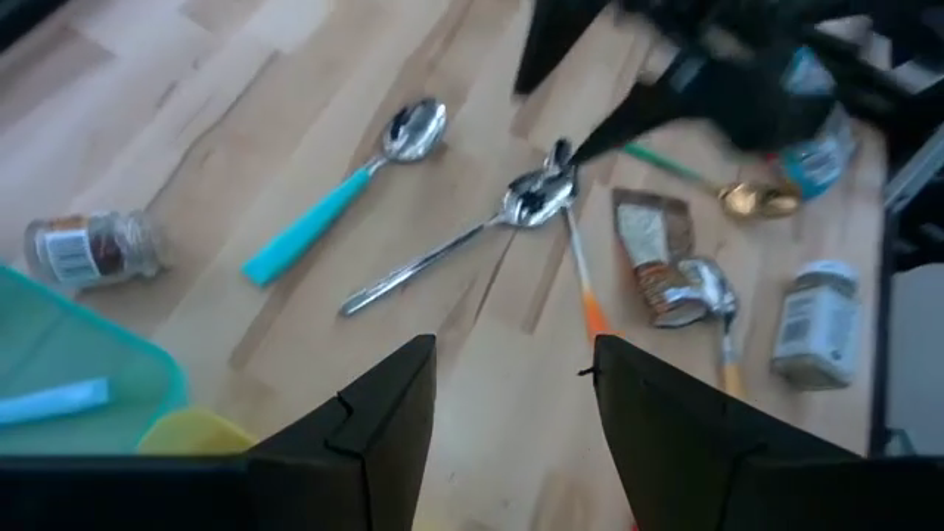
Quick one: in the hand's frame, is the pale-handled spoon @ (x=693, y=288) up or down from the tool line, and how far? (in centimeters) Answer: down 8.4cm
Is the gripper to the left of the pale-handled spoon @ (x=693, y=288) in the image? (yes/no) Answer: yes
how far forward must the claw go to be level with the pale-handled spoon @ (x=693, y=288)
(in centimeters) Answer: 24.8cm
